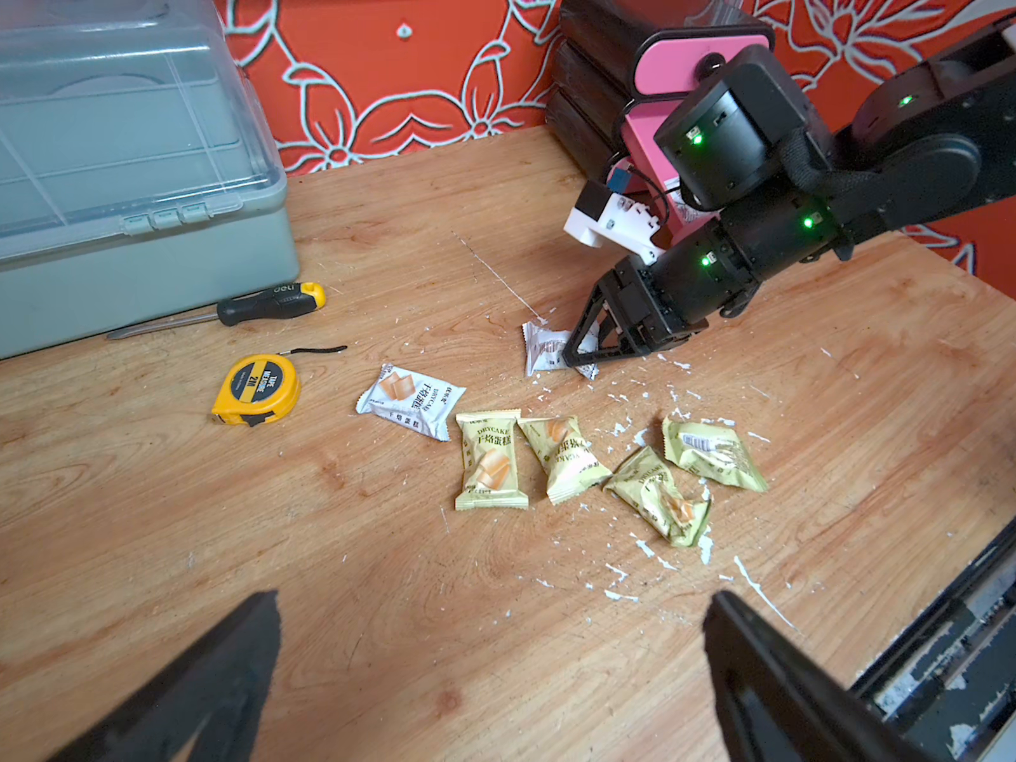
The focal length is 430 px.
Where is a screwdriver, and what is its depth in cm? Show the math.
Position in the image: (287, 300)
Opposite edges: (114, 339), (324, 292)
Apparent size = √((324 − 114)² + (339 − 292)²) = 215 px
Physical size ≈ 19.7 cm
Distance = focal length × physical size / apparent size = 430 × 19.7 / 215 = 39.4 cm
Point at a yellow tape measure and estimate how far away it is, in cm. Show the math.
Position in the image: (261, 385)
Opposite edges: (220, 390), (300, 390)
Apparent size = 300 − 220 = 80 px
Physical size ≈ 6.3 cm
Distance = focal length × physical size / apparent size = 430 × 6.3 / 80 = 33.9 cm
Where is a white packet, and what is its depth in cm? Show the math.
Position in the image: (406, 398)
Opposite edges: (370, 388), (449, 413)
Apparent size = √((449 − 370)² + (413 − 388)²) = 83 px
Physical size ≈ 7.1 cm
Distance = focal length × physical size / apparent size = 430 × 7.1 / 83 = 36.8 cm
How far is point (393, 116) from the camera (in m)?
0.615
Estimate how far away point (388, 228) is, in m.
0.516
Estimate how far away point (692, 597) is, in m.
0.295
